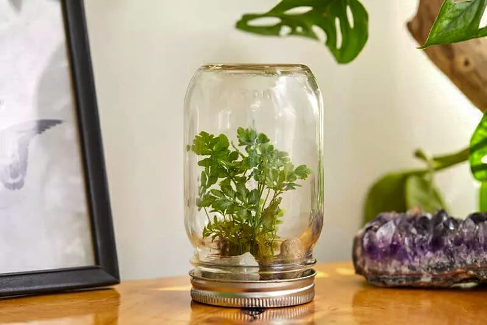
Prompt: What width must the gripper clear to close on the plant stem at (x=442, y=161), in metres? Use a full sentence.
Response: A gripper closing on the plant stem at (x=442, y=161) needs an opening of about 0.013 meters.

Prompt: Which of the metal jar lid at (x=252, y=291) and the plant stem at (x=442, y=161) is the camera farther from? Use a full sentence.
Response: In this photo, of the metal jar lid at (x=252, y=291) and the plant stem at (x=442, y=161), the more distant one is the plant stem.

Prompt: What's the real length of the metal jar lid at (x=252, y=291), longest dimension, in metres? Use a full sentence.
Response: Judging from the image, the metal jar lid at (x=252, y=291) is about 0.085 meters long.

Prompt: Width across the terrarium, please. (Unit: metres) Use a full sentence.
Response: To fit around the terrarium, the fingers should spread 0.097 meters.

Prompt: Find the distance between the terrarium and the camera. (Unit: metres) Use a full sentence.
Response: The distance between the camera and the terrarium comes out to 0.766 meters.

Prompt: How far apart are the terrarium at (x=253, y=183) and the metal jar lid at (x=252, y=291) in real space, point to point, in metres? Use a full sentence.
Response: The distance of the terrarium at (x=253, y=183) from the metal jar lid at (x=252, y=291) is about 0.074 meters.

